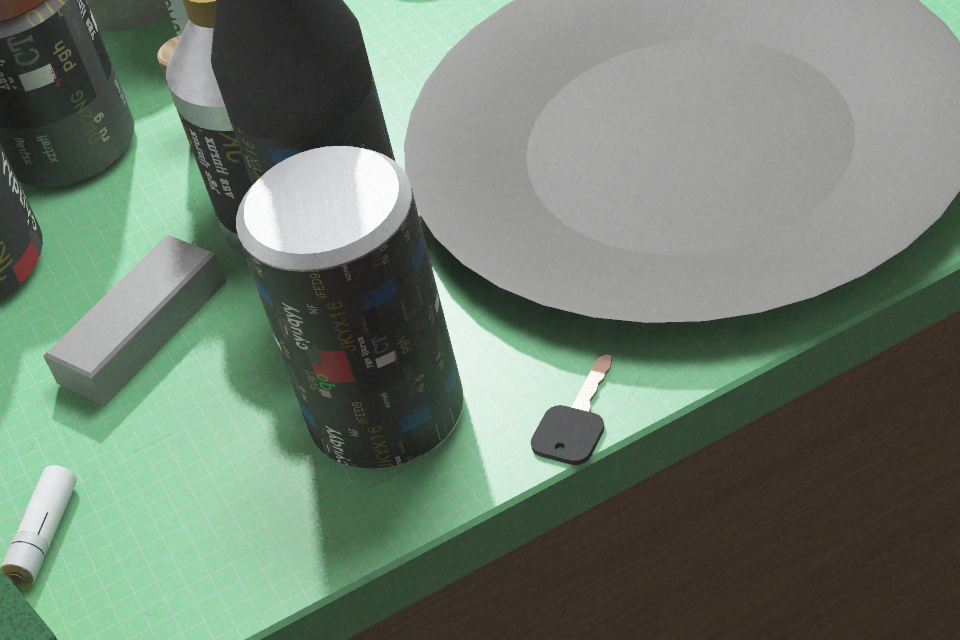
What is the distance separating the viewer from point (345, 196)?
0.62 meters

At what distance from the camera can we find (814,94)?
79.8 cm

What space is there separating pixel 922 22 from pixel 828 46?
0.04m

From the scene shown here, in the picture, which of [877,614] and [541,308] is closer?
[541,308]

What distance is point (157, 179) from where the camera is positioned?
84.0 centimetres

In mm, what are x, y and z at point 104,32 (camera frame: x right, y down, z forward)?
(-207, -158, 936)

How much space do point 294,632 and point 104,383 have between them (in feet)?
0.50

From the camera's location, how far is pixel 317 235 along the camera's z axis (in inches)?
23.92

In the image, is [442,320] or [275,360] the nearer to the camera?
[442,320]

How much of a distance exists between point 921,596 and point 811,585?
10.9 centimetres

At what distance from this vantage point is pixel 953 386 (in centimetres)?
187.5

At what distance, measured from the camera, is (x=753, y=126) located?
789 mm

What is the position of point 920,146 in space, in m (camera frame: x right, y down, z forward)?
(0.194, -0.076, 0.748)

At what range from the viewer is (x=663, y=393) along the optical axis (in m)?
0.69

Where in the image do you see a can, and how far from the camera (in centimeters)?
[353, 304], 61.6 centimeters

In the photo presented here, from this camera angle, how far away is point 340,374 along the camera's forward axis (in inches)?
25.27

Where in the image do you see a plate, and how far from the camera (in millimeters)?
(687, 149), 786 millimeters

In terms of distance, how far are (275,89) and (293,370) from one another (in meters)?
0.11

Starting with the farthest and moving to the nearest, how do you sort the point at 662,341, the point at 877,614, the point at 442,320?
the point at 877,614
the point at 662,341
the point at 442,320
